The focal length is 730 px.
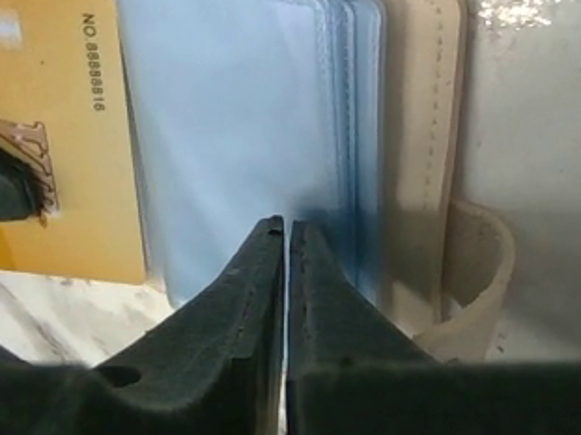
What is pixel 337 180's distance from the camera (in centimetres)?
13.9

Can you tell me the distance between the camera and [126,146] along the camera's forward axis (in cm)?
17.8

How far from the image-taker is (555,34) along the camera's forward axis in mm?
107

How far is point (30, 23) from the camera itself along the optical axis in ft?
0.54

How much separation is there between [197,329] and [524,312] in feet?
0.23

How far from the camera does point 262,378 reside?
79 millimetres

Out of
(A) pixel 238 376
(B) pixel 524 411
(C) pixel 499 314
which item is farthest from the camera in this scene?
(C) pixel 499 314

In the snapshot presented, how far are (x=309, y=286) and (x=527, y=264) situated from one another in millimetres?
47

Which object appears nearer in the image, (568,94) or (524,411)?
(524,411)

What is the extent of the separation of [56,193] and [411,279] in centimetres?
9.8

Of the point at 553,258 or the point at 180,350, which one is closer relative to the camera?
the point at 180,350

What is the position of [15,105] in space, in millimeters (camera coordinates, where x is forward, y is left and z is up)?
(179, 67, 28)

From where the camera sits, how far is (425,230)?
0.452 feet

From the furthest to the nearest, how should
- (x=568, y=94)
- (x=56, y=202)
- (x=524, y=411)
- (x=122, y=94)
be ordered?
1. (x=56, y=202)
2. (x=122, y=94)
3. (x=568, y=94)
4. (x=524, y=411)

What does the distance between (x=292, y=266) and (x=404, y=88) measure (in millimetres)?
36

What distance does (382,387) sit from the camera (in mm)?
34

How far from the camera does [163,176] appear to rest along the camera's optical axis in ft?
0.57

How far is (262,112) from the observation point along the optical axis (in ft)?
0.47

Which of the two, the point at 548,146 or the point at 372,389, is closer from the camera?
the point at 372,389

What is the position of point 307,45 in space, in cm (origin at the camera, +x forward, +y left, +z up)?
(12.8, -0.3, 3.1)

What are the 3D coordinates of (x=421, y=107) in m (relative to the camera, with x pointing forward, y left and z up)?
(0.126, -0.023, 0.019)

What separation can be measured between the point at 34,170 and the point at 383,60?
106 mm

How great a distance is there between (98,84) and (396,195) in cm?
7.7
